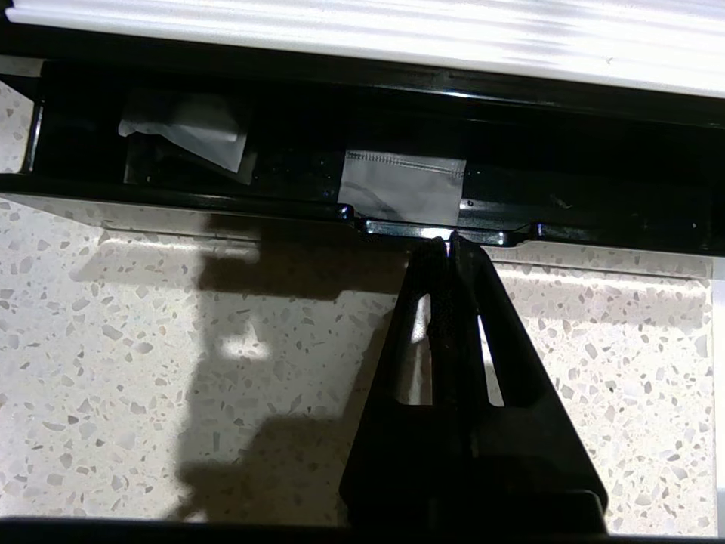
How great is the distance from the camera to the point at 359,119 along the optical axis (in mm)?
128

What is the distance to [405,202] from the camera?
0.156m

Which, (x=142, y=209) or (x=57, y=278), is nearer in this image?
(x=142, y=209)

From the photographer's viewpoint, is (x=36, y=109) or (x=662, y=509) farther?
(x=662, y=509)

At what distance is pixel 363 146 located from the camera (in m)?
0.155

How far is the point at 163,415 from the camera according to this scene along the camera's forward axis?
16.7 centimetres

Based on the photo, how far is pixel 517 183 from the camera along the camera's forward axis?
6.24 inches

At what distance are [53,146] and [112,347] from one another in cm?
7.0

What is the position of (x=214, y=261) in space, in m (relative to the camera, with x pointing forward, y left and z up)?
(0.173, 0.050, 0.004)

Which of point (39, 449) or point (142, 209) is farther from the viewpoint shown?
point (39, 449)

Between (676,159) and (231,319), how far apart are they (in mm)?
145

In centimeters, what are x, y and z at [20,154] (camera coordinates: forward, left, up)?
(18.0, 11.7, 4.0)

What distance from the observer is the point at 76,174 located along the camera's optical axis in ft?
0.451

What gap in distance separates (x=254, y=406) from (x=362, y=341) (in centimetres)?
4.1

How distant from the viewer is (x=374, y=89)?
0.361 feet

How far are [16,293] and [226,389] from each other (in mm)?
77

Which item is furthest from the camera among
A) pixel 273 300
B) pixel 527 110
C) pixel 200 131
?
pixel 273 300

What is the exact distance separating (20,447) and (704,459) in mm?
229

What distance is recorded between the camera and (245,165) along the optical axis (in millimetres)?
160

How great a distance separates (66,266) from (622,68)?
0.582 feet

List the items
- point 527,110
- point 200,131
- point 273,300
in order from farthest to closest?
point 273,300 > point 200,131 > point 527,110

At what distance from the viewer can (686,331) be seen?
0.543 ft

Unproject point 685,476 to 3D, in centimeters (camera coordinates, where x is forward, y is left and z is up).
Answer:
(15.9, -11.2, -7.1)
